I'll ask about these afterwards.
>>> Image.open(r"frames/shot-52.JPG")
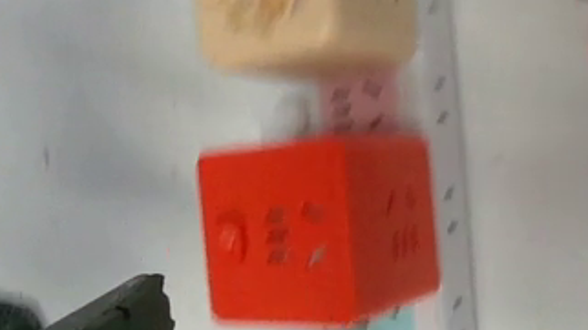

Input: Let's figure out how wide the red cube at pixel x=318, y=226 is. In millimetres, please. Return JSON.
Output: {"value_mm": 78}
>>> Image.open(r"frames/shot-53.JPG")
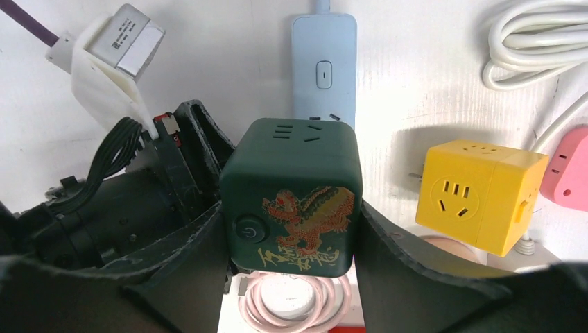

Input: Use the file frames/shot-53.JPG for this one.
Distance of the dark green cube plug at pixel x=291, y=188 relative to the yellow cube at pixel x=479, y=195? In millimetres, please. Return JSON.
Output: {"value_mm": 141}
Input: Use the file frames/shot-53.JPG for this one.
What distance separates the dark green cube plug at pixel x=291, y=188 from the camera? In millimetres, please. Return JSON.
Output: {"value_mm": 109}
